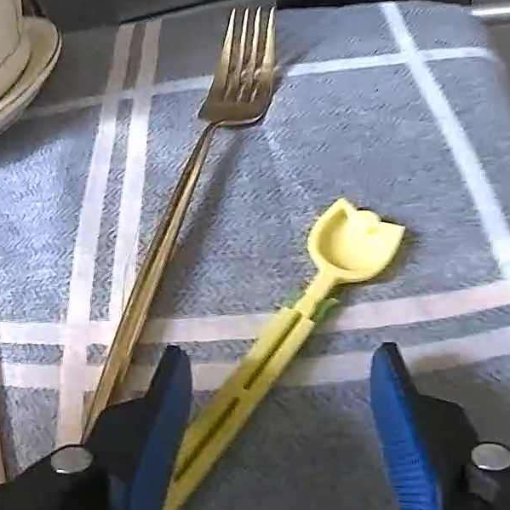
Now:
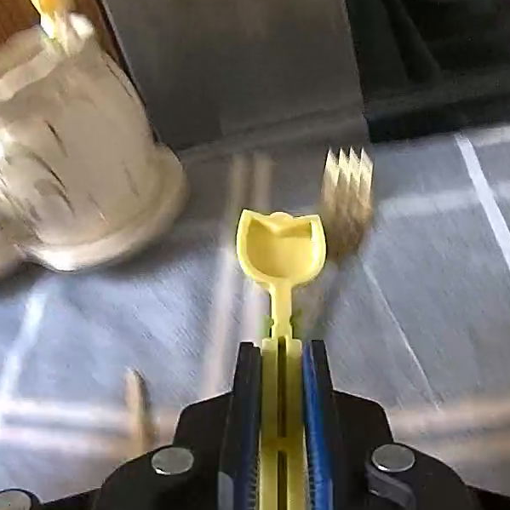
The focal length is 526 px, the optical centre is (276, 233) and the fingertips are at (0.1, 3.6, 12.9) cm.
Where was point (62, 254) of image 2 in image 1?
out of view
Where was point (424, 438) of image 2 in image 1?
[346, 338]
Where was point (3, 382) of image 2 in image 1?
out of view
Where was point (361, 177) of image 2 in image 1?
[263, 33]
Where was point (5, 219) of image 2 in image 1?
out of view
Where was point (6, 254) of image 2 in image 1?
out of view
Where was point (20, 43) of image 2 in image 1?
out of view
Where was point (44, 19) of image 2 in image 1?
out of view
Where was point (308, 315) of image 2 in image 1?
[198, 193]
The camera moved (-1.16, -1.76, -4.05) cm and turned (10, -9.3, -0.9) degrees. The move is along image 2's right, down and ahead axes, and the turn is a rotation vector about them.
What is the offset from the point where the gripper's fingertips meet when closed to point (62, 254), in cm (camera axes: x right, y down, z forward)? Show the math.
In image 1: out of view, so can't triangulate
Depth by eye ~ 25.4 cm
Right of the camera ~ -11.0 cm
Down from the camera ~ 1.1 cm
From the fingertips = (right, down, depth) - fingertips = (-11.0, 1.1, 25.4) - (0.1, 3.6, 12.9) = (-11.1, -2.5, 12.5) cm
Between the fingers? no
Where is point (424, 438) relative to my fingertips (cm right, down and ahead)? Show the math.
In image 1: (346, 338)
Lens distortion: too large to triangulate
Depth by eye ~ 16.5 cm
Right of the camera ~ 5.1 cm
Down from the camera ~ 7.0 cm
From the fingertips = (right, down, depth) - fingertips = (5.1, 7.0, 16.5) - (0.1, 3.6, 12.9) = (5.0, 3.4, 3.6) cm
Between the fingers? no
